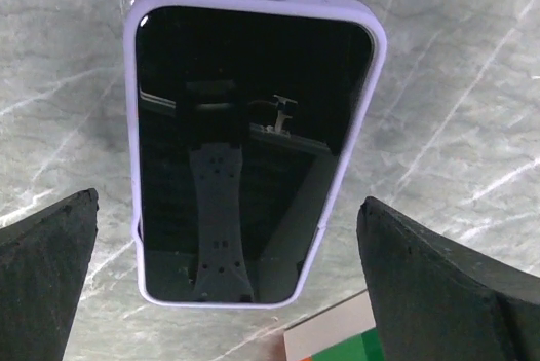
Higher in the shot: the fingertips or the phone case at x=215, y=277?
In the shot, the fingertips appear higher than the phone case at x=215, y=277.
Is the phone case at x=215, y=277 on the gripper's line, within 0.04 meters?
No.
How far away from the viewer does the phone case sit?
About 0.200 meters from the camera.
